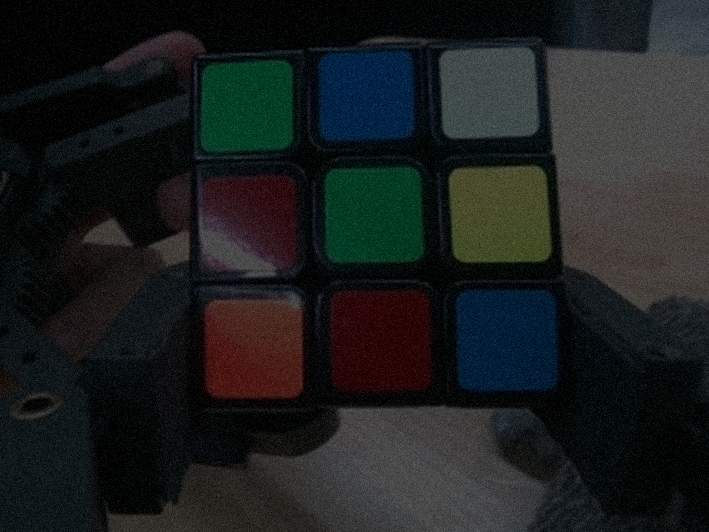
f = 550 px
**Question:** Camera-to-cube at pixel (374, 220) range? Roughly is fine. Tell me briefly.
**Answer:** It's 9cm away.

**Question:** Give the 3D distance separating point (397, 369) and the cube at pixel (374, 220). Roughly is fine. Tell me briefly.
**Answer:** Estimated: 2cm.

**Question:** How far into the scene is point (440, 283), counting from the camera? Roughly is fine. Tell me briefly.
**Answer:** Approximately 9cm.

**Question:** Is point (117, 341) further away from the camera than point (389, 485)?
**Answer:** no

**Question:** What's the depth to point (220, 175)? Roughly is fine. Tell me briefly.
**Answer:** 9cm, roughly.

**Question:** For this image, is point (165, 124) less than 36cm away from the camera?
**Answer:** yes

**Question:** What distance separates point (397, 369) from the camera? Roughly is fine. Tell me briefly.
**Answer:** Maybe 8cm.

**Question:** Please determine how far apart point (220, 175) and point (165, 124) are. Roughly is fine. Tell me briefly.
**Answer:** 7cm

